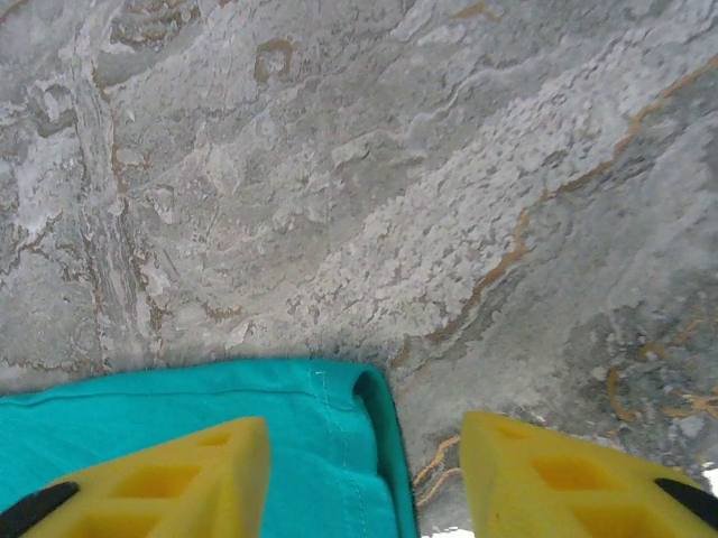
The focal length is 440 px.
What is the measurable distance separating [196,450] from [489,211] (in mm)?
81

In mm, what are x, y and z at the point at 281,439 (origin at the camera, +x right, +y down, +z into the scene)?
(-25, 53, 136)

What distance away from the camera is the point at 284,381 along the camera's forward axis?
131 mm

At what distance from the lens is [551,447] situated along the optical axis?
0.073 m

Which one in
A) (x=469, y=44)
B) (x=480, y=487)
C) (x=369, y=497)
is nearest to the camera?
(x=480, y=487)

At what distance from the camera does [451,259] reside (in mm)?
112

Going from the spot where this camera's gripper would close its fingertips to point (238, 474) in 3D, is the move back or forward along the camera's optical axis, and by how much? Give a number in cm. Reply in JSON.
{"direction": "back", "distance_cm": 1.9}

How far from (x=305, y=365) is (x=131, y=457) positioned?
0.061 metres

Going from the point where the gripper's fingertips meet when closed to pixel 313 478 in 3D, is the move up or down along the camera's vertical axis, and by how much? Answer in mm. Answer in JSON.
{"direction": "down", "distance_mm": 29}

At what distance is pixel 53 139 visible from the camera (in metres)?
0.171

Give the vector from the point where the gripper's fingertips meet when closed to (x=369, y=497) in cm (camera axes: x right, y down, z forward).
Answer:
(0.2, 3.0, 3.3)

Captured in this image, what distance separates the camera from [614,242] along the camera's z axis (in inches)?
3.80

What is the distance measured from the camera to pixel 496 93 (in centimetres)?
10.2

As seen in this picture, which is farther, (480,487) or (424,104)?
(424,104)

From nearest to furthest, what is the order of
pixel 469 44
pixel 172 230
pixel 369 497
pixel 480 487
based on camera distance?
pixel 480 487 < pixel 469 44 < pixel 369 497 < pixel 172 230

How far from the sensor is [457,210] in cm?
11.0

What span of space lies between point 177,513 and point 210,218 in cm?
10.3

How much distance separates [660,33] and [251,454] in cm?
11.6

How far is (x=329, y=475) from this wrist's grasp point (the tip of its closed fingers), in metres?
0.048

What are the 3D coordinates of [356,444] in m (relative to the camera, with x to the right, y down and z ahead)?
(-0.001, 0.050, 0.125)

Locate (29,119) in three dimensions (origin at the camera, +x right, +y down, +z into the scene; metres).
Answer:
(-0.134, -0.061, 0.176)

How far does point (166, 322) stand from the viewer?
159mm

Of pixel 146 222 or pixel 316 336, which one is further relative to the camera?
pixel 146 222

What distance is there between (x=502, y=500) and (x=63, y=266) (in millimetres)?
187

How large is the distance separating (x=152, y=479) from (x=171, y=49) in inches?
5.09

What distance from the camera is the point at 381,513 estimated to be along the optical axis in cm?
12.5

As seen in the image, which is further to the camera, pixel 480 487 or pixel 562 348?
pixel 562 348
